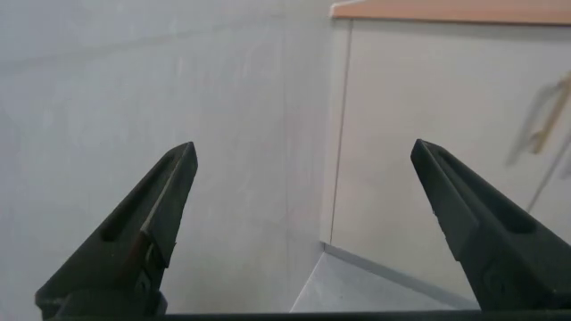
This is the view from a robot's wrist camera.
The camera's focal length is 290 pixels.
Find the distance between the wall at pixel (134, 80) and the camera.
25.4 centimeters
Compared with the point at (268, 50), is the point at (475, 151) closer to the camera?
Nope
Is the separation between the point at (414, 226) and the camera under 89 centimeters?
Yep
Give me the depth of the point at (235, 243).
47.3 centimeters
How much distance separates the camera from the point at (421, 22)?
48.8 centimeters
How far does the camera sit from the point at (542, 17)?
41.1 centimeters
